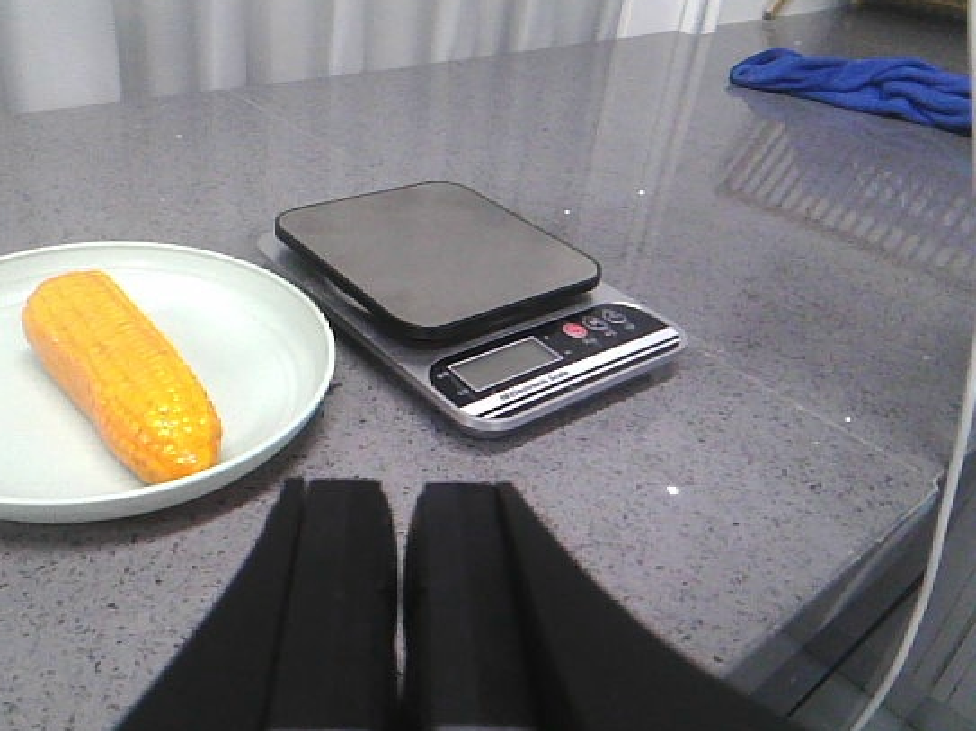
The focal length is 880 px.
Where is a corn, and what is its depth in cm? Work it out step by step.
Pixel: (97, 343)
Edges: (81, 410), (168, 340)
Size in pixels = √((168 − 81)² + (410 − 340)²) = 112 px
True size ≈ 4.4 cm
Distance = focal length × true size ÷ size in pixels = 880 × 4.4 ÷ 112 = 34.6 cm
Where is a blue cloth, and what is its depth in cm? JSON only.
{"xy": [912, 90], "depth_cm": 92.4}
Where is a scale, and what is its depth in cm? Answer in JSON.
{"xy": [488, 315], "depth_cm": 42.3}
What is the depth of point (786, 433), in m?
0.415
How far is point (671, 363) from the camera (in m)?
0.456
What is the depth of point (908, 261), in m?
0.594
